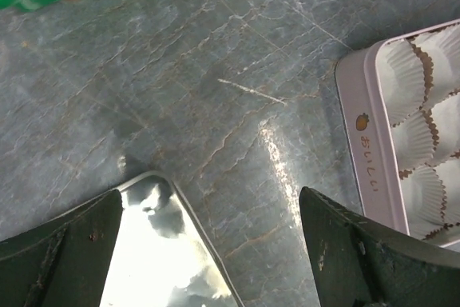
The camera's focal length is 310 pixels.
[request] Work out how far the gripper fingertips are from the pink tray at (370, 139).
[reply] 18.7 centimeters
